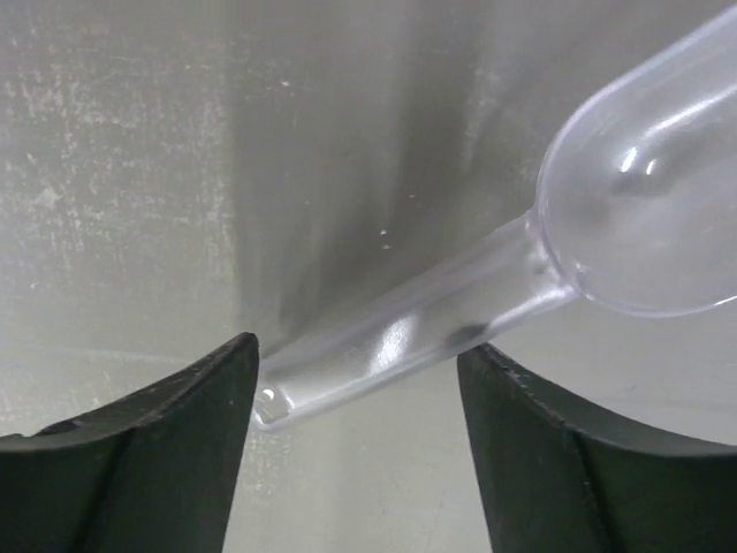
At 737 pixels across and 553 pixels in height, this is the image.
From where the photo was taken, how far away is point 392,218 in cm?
14.5

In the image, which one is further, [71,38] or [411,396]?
[411,396]

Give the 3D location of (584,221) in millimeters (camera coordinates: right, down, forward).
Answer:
(65, -18, 136)

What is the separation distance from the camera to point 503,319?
0.507ft

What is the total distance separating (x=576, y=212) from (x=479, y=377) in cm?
6.0

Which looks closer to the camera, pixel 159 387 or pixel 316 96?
pixel 159 387

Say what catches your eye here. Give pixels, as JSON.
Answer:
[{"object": "clear plastic scoop", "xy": [622, 209]}]

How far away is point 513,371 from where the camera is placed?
0.349 ft

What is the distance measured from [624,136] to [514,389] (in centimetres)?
8.2

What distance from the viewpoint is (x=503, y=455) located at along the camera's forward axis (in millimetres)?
97

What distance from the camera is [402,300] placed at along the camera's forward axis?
6.15 inches

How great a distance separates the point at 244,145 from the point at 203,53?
0.026 metres

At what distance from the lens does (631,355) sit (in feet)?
0.571

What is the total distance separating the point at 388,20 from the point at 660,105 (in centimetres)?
7.8

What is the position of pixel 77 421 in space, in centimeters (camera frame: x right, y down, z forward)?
(-5.1, 2.5, 7.9)

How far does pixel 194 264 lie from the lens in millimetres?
150

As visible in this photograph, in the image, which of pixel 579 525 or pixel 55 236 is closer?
pixel 579 525

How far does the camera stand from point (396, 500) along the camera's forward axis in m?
0.210
